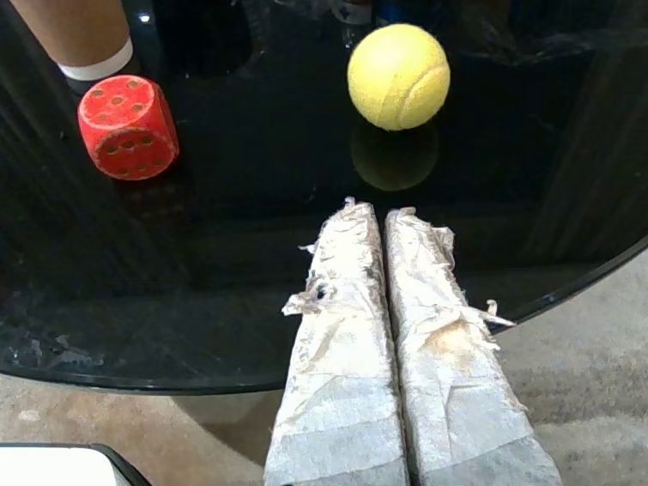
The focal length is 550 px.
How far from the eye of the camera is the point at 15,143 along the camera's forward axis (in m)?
0.394

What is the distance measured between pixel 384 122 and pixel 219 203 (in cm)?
11.7

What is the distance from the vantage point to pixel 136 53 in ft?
1.451

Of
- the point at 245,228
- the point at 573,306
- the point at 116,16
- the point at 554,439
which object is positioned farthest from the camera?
the point at 573,306

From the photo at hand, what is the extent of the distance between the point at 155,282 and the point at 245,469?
1.436ft

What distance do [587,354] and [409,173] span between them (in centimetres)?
51.3

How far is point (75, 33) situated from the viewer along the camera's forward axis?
392 mm

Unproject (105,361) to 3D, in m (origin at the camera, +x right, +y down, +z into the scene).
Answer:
(-0.119, 0.065, 0.298)

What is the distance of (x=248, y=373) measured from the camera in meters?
0.290

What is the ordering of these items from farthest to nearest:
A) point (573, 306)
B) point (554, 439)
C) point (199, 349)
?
point (573, 306)
point (554, 439)
point (199, 349)

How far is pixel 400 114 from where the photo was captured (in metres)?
0.344

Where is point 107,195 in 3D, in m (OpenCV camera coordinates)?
(-0.142, -0.031, 0.364)

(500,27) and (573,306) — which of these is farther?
(573,306)

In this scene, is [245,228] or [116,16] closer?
[245,228]

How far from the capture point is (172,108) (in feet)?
1.327

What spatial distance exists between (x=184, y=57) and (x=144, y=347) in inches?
9.53

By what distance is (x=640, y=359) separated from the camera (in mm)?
721

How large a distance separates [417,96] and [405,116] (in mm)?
15

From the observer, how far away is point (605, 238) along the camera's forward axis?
0.329 meters

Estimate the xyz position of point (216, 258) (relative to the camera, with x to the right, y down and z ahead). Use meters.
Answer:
(-0.065, 0.009, 0.332)

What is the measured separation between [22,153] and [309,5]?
0.824 ft

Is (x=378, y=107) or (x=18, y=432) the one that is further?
(x=18, y=432)

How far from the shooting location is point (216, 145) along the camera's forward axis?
1.256 feet
